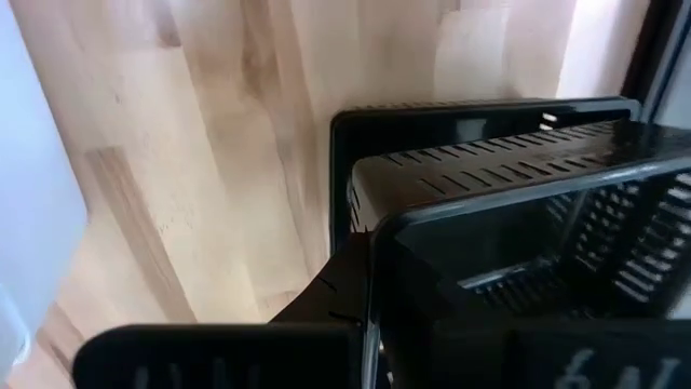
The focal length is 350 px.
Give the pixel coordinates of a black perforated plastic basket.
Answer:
(518, 226)

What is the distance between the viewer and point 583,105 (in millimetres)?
198

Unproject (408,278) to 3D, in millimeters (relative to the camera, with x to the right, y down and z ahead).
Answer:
(14, 18, 77)

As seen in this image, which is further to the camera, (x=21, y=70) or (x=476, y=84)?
(x=476, y=84)

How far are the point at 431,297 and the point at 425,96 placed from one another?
0.168 meters

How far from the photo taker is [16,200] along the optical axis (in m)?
0.134

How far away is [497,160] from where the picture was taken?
0.122 m

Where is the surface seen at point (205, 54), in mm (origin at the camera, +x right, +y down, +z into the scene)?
(-68, -69, 174)

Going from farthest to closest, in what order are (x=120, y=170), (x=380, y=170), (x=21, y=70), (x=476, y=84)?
(x=476, y=84), (x=120, y=170), (x=21, y=70), (x=380, y=170)

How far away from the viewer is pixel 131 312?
0.234 meters

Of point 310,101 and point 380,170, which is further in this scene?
point 310,101

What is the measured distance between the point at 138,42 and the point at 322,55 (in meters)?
0.088

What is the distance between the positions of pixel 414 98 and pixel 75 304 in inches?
9.69

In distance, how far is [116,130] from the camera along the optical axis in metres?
0.180

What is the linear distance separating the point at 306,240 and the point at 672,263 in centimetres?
19.9

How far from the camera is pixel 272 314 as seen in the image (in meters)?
0.265

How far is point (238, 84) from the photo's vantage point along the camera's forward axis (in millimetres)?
184

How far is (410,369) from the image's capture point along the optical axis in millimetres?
73
